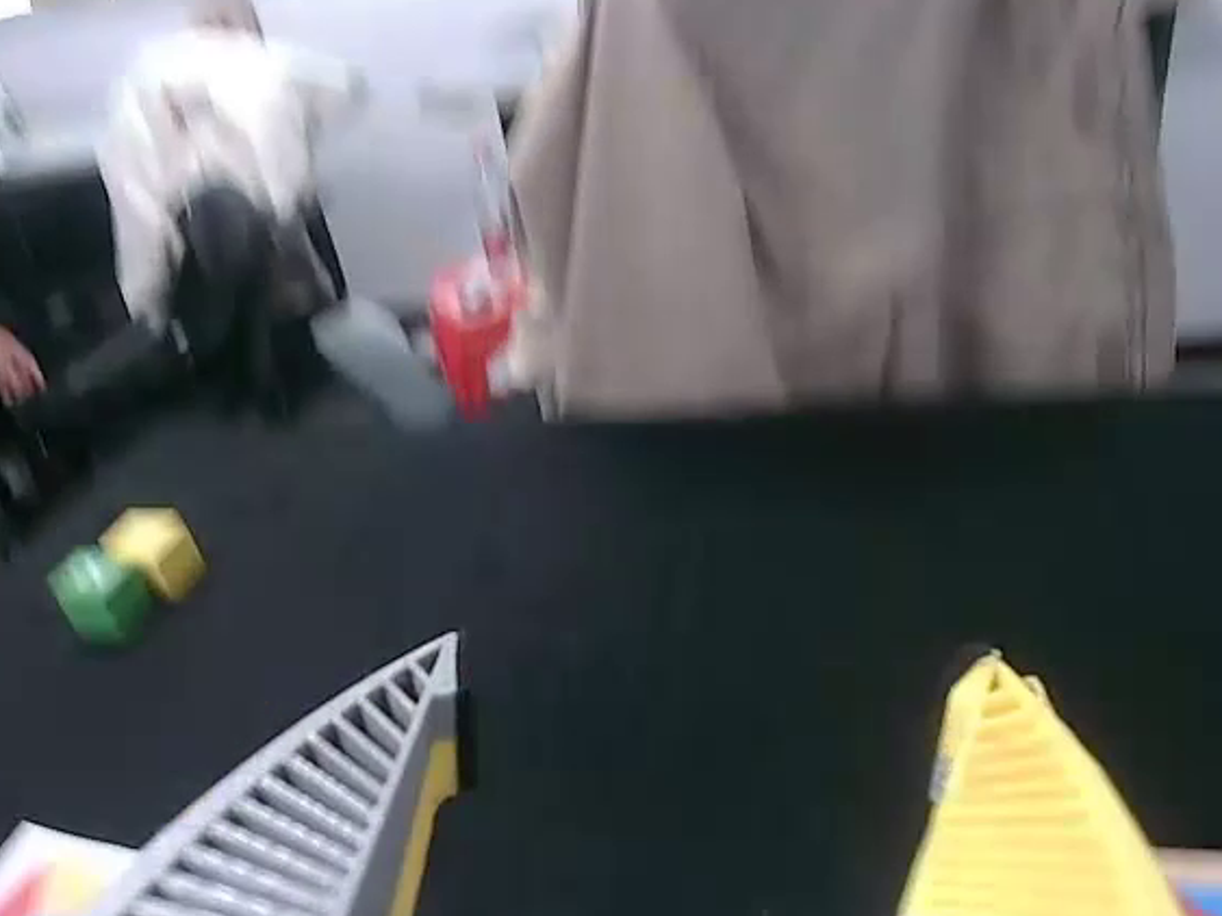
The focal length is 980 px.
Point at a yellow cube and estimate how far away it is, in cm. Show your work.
Location: (157, 550)
Opposite edges: (140, 569), (183, 517)
Size in the image = √((183 - 140)² + (569 - 517)²) = 67 px
Physical size ≈ 4.2 cm
Depth = focal length · physical size / size in the image = 980 · 4.2 / 67 = 61.4 cm
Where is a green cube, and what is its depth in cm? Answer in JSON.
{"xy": [98, 593], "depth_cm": 54.8}
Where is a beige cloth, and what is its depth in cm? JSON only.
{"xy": [847, 192], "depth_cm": 57.2}
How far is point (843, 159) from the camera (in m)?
0.563
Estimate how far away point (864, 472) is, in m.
0.487
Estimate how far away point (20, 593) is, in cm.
64.5
